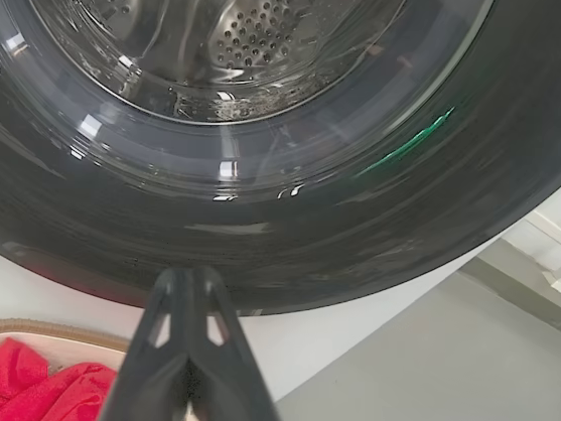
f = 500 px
Question: For this image, determine the depth of pixel (x=222, y=219). Round it. Spell it out.
Answer: thirty-six centimetres

Question: Depth estimate for pixel (x=10, y=333), please. Round it. Spell it out.
Answer: forty centimetres

Question: From the camera, how far is pixel (x=358, y=383)? Round it. Spell it out.
Answer: eighty-eight centimetres

Question: please estimate depth for pixel (x=122, y=322)
Round it. Spell it out.
Answer: forty-five centimetres

Question: How far is pixel (x=31, y=220) from me, looking through this camera? Round it. Spell it out.
Answer: thirty-two centimetres

Question: depth of pixel (x=279, y=46)
Round it. Spell it out.
Answer: thirty-five centimetres

